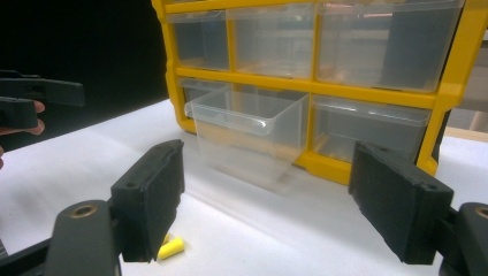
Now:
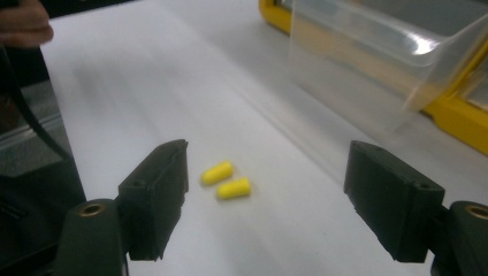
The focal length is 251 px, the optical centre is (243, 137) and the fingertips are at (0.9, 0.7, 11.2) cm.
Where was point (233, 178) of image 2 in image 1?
[169, 241]
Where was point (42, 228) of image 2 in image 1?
out of view
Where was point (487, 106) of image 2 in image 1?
[329, 154]
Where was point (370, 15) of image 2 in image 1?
[233, 114]
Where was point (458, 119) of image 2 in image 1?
[318, 165]
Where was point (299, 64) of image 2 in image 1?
[208, 152]
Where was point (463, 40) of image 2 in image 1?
[286, 117]
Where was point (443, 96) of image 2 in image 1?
[304, 153]
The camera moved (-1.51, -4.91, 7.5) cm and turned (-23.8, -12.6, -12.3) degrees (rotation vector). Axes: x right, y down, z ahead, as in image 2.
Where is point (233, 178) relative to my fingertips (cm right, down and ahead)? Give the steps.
Match in image 1: (169, 241)
Lens distortion: small
Corrected for the turn = (169, 241) rotated by (23.8, 12.6, 12.3) degrees = (222, 120)
Disparity in y = 120 - 178 = -58 px
Pixels from centre = 120 - 137 = -17 px
Depth = (focal length × move down - pixels from centre × move ahead) / disparity = (251 × (-4.91) - (-17) × 7.5) / (-58) = (-1232.41 - (-127.5)) / (-58) = -1104.91 / (-58) = 19.1 cm
Right of the camera = (x - centre x) × depth / focal length = (233 - 243) × 19.1 / 251 = -0.8 cm
Down from the camera = (y - centre y) × depth / focal length = (178 - 137) × 19.1 / 251 = 3.1 cm
From the fingertips = (right, down, depth) - fingertips = (-0.8, 3.1, 19.1) - (0.9, 0.7, 11.2) = (-1.7, 2.4, 7.9) cm
Would the fingertips close on that exact spot? no
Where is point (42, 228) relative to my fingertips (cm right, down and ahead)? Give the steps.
Match in image 1: out of view, so can't triangulate
Estimated depth ≈ 19.5 cm
Right of the camera ≈ -15.8 cm
Down from the camera ≈ 7.1 cm
From the fingertips = (right, down, depth) - fingertips = (-15.8, 7.1, 19.5) - (0.9, 0.7, 11.2) = (-16.7, 6.4, 8.3) cm
Would the fingertips close on that exact spot? no
